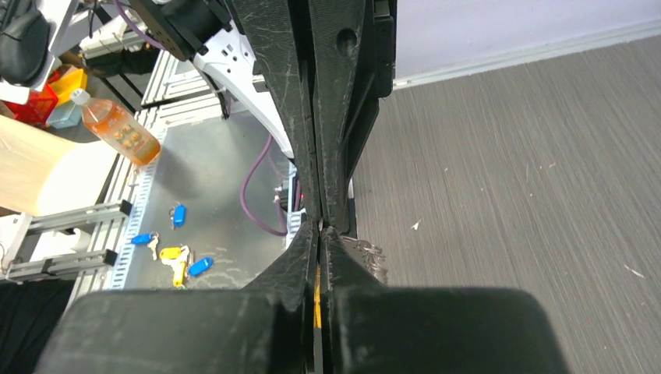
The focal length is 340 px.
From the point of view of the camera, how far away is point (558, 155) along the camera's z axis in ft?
1.827

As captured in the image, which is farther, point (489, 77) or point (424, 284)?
point (489, 77)

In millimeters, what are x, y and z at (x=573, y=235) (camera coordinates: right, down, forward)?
(364, 66, 491)

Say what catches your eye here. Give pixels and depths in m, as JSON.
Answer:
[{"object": "bottle", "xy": [118, 128], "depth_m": 0.703}]

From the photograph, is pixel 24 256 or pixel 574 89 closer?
pixel 574 89

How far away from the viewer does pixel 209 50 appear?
0.431 meters

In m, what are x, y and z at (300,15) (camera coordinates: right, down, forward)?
(-0.010, -0.065, 0.124)

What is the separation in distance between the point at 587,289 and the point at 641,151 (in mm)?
252

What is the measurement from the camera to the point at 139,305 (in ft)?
0.111

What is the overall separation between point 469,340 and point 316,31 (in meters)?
0.117

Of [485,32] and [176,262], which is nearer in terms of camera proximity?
[176,262]

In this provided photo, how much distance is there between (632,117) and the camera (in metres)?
0.557

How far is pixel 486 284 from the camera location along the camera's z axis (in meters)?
0.491

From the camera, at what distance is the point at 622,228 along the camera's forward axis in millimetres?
479

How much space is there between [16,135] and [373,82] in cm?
181.2

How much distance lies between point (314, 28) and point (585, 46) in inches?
30.60

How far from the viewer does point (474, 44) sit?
0.730 meters

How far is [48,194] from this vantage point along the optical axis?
1407 mm
